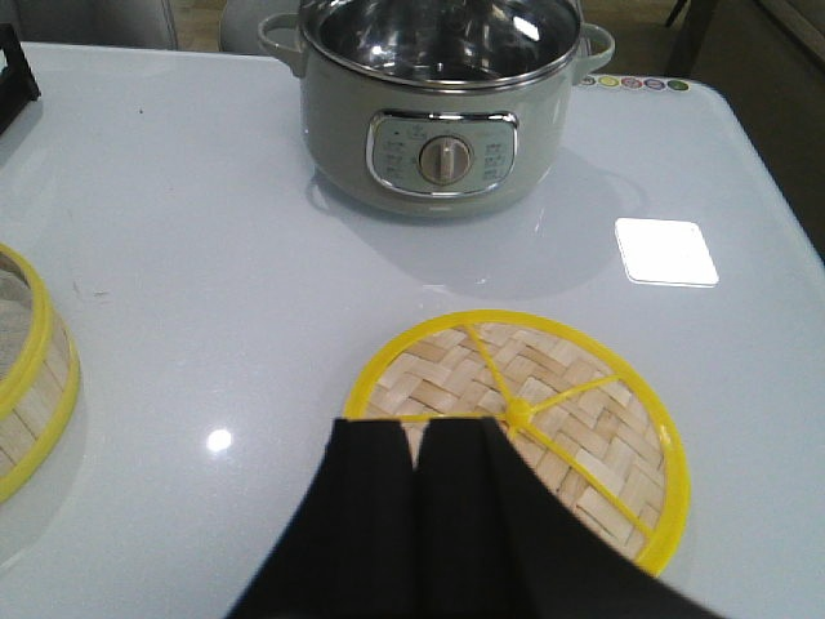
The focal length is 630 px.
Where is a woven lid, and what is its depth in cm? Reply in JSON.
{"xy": [543, 424], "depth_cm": 40.2}
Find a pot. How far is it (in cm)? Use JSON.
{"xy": [438, 111], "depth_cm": 48.5}
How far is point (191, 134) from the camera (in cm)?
66.4
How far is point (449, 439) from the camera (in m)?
0.11
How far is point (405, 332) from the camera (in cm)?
47.2
